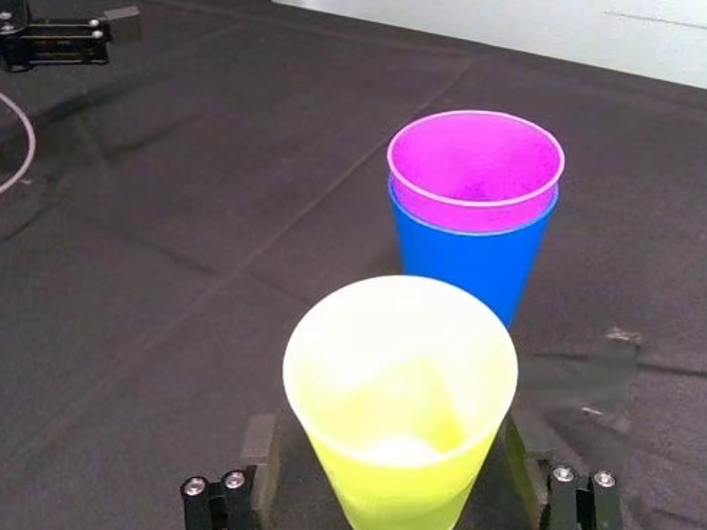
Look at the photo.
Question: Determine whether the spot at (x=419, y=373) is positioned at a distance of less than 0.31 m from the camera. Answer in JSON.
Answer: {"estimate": true}

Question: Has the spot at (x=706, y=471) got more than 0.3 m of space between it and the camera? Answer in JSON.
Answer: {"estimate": false}

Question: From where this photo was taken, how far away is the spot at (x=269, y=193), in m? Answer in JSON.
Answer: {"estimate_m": 0.360}

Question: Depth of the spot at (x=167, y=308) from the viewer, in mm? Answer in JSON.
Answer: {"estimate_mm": 292}

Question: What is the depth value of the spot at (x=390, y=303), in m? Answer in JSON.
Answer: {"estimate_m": 0.179}

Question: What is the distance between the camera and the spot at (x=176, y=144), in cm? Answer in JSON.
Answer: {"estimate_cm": 41.1}

